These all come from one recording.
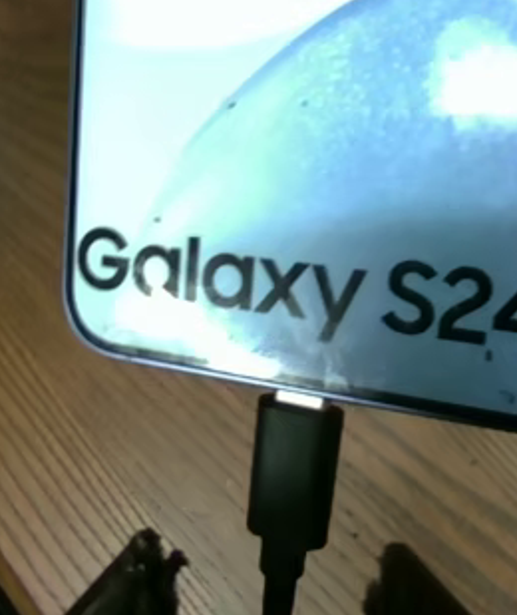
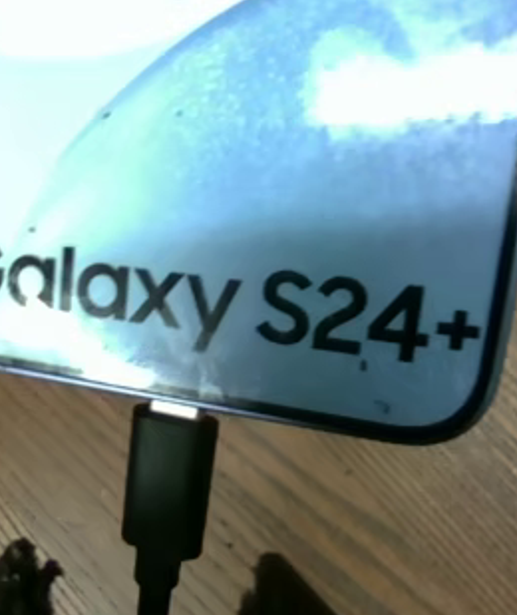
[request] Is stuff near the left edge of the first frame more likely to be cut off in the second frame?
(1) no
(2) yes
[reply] 2
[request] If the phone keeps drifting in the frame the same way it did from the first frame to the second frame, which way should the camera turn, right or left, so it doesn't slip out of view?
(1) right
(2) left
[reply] 2
